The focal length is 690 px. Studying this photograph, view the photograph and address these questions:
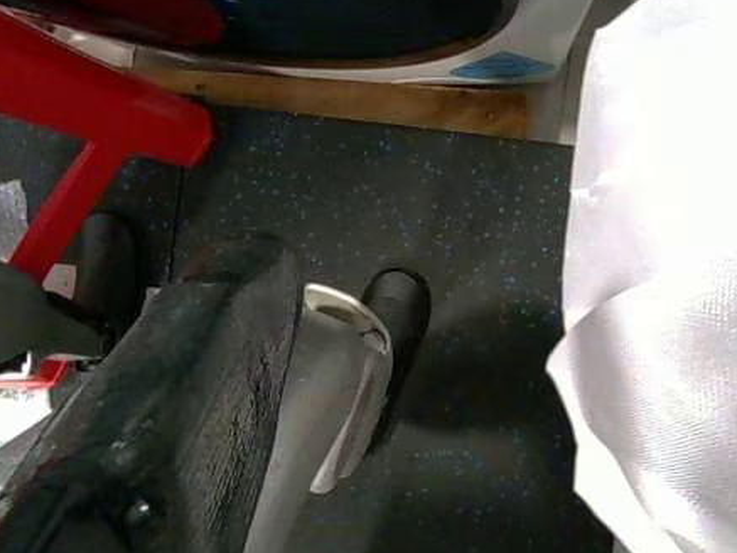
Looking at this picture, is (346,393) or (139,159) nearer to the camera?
(346,393)

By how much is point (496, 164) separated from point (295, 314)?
582mm

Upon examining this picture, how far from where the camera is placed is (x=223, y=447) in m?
0.068

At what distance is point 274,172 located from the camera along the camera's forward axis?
69.2cm

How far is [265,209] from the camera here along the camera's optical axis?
69.5 cm

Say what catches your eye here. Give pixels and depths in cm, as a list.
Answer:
- dark floor mat (435, 466): 68.0 cm

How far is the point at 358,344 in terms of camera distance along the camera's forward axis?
0.321 metres

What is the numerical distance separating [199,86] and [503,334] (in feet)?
1.407

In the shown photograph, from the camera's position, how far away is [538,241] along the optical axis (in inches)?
25.30

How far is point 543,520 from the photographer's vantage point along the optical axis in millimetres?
662

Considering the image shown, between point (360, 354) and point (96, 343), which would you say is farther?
point (96, 343)

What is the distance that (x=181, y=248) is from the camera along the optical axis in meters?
0.714

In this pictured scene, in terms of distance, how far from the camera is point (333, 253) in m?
0.683

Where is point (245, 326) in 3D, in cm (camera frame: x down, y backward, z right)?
(0.5, -7.3, -1.3)

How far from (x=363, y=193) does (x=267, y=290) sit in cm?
60.1

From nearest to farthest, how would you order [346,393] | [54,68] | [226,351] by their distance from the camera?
[226,351] → [346,393] → [54,68]

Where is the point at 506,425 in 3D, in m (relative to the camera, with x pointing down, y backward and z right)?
(0.143, -0.660, 0.134)

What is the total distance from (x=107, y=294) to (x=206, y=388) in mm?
683
